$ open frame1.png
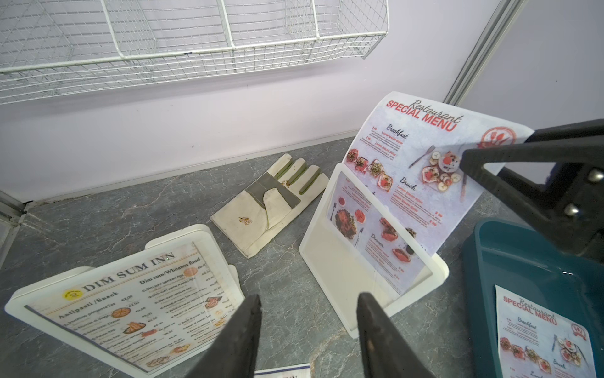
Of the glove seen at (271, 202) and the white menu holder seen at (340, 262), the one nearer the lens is the white menu holder.
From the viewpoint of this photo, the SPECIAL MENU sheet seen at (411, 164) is 20.8 centimetres away.
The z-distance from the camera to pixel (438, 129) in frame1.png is 19.2 centimetres.
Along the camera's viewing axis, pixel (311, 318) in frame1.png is 36.2 centimetres out.
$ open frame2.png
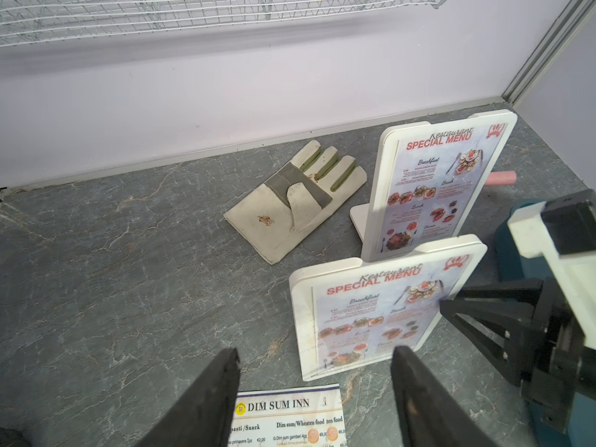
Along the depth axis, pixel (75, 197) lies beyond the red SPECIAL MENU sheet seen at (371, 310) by 23.7 centimetres.
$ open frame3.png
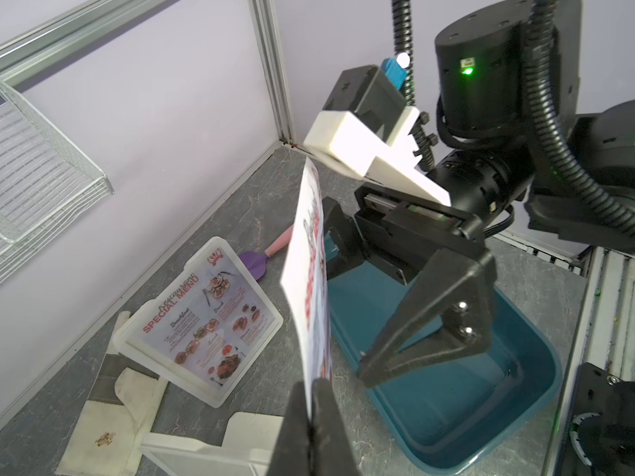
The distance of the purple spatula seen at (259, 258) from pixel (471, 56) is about 50.5 centimetres.
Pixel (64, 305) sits 51.4 centimetres from the camera.
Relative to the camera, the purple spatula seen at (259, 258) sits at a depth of 59.6 centimetres.
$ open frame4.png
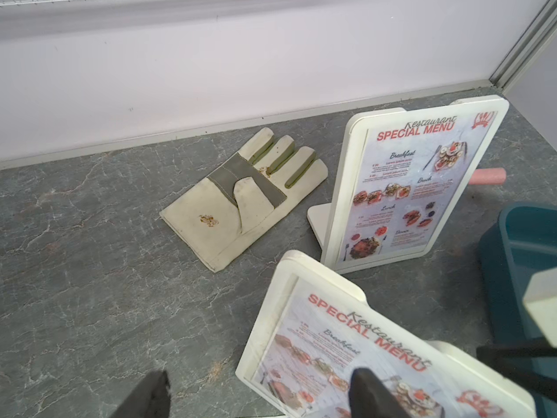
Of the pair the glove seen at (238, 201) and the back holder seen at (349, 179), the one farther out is the glove.
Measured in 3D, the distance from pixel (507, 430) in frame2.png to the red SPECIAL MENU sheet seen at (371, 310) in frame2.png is 27.2 centimetres.
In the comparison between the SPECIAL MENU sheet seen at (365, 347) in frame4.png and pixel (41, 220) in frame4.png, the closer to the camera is the SPECIAL MENU sheet seen at (365, 347) in frame4.png.
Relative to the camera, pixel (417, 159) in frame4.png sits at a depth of 32.8 centimetres.
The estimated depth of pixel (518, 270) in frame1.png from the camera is 41.7 centimetres.
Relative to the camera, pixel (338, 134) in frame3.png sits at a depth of 12.8 centimetres.
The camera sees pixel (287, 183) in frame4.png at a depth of 49.0 centimetres.
